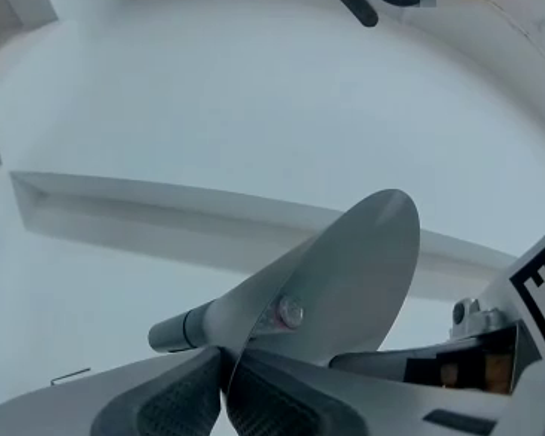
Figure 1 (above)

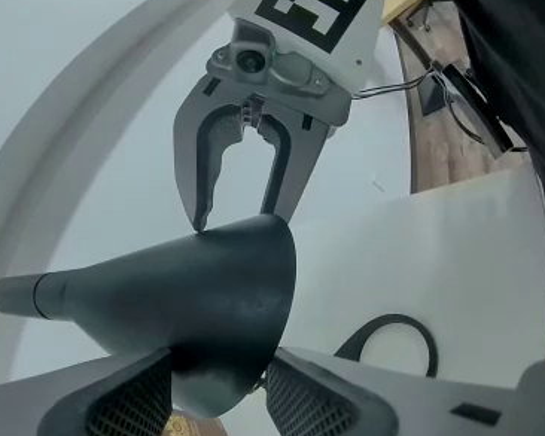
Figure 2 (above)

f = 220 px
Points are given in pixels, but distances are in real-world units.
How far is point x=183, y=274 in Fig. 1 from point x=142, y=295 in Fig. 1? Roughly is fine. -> 132 millimetres
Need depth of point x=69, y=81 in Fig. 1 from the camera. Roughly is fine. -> 567 millimetres
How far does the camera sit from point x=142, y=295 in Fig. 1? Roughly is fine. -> 517 millimetres
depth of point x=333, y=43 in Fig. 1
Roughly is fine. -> 871 millimetres
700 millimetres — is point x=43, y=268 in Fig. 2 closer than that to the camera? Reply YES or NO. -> YES
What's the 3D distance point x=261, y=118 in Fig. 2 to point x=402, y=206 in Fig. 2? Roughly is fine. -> 360 millimetres
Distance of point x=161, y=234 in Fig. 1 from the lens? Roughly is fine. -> 594 millimetres
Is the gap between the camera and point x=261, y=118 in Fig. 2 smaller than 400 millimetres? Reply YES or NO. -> YES
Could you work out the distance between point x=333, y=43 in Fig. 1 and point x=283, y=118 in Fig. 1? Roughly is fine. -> 590 millimetres
